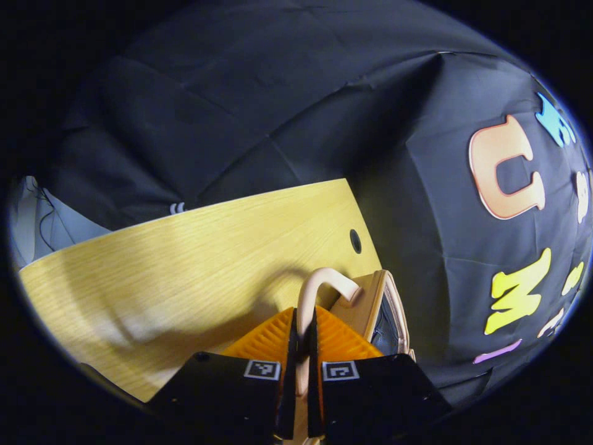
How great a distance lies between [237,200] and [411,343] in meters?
0.77

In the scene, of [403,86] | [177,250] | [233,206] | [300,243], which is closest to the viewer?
[177,250]

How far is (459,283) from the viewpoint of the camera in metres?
0.37

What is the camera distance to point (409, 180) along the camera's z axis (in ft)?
1.28

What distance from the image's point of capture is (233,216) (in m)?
0.14

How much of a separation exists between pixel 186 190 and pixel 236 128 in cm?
27.1

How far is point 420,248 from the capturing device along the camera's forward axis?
1.357ft

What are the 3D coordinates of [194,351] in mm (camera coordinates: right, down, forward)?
(-59, 80, 75)

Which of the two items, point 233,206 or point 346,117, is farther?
point 346,117

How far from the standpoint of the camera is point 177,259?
0.09m

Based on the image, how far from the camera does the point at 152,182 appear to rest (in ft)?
1.50

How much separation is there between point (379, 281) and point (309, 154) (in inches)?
16.32

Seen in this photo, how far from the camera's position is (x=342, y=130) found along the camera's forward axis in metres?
0.42

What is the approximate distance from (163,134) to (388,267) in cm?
71.4

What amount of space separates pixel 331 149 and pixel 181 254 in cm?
45.5

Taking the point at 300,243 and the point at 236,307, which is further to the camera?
the point at 300,243

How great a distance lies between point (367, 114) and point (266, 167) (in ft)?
1.01

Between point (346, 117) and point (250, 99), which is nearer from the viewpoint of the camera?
point (250, 99)

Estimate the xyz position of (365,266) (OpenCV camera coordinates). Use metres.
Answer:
(0.136, 0.099, 0.363)

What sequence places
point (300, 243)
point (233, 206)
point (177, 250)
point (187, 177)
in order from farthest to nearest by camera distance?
point (187, 177)
point (300, 243)
point (233, 206)
point (177, 250)

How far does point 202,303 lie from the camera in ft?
0.31

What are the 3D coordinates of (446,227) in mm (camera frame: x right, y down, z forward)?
(356, 13, 369)

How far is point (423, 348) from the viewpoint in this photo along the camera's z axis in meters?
0.47
